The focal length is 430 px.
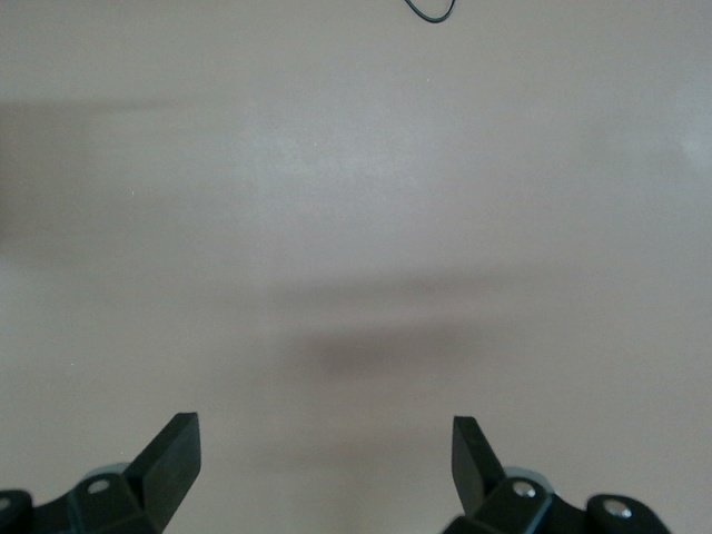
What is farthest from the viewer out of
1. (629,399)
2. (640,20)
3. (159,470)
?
(629,399)

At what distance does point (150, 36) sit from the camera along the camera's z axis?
1.715 ft

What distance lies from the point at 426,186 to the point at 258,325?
28.3cm

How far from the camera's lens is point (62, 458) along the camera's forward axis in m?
0.590

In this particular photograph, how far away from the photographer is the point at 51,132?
21.14 inches

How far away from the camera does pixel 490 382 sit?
57.8 centimetres

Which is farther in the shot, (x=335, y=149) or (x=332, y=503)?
(x=332, y=503)

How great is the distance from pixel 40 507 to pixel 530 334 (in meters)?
0.557

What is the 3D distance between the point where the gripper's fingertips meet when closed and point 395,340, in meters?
0.413

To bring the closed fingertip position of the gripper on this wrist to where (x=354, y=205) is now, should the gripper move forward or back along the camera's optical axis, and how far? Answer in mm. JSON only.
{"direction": "forward", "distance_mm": 385}

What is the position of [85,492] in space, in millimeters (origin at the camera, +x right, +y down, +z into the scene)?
(-67, 55, 104)

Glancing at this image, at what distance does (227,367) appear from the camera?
575mm

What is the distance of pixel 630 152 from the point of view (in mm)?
540

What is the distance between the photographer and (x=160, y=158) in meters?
0.541

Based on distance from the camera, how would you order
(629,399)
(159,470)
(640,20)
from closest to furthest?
1. (159,470)
2. (640,20)
3. (629,399)

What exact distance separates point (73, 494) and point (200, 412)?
520 millimetres

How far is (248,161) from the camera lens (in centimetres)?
54.2

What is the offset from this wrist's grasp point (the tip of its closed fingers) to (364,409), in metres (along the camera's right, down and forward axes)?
(0.018, 0.132, 0.419)

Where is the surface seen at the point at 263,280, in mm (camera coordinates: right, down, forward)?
(-124, 16, 560)

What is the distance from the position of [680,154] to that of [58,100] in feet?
2.575

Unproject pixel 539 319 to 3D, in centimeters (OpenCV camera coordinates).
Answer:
(23.8, 6.8, 56.7)

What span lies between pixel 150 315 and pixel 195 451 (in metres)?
0.473

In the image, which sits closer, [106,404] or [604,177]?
[604,177]

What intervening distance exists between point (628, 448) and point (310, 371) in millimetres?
451

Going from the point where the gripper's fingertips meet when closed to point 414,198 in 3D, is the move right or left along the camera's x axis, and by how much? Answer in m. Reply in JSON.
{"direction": "right", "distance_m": 0.081}

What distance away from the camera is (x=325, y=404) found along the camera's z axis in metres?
0.581
